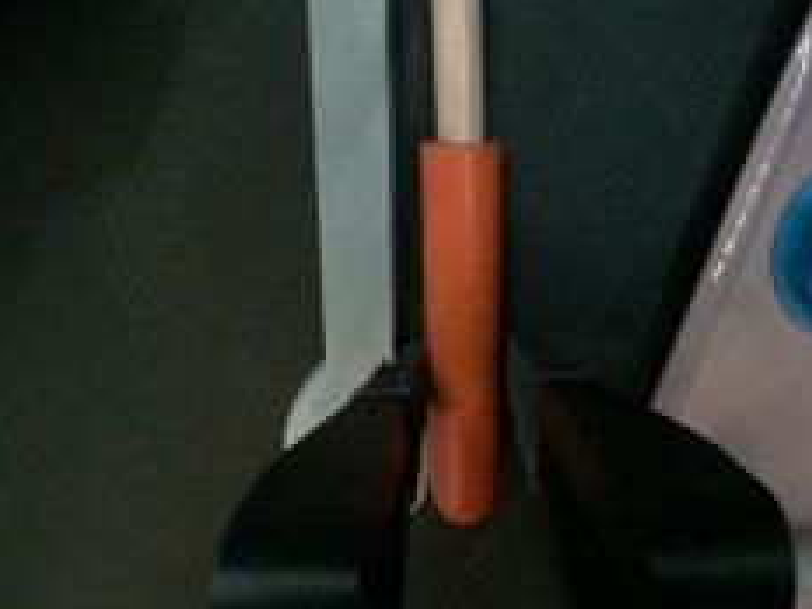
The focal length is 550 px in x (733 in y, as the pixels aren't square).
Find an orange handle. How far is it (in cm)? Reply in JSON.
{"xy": [460, 180], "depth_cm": 13.3}
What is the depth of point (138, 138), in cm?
15.4
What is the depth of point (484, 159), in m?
0.13
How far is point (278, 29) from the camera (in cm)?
14.4
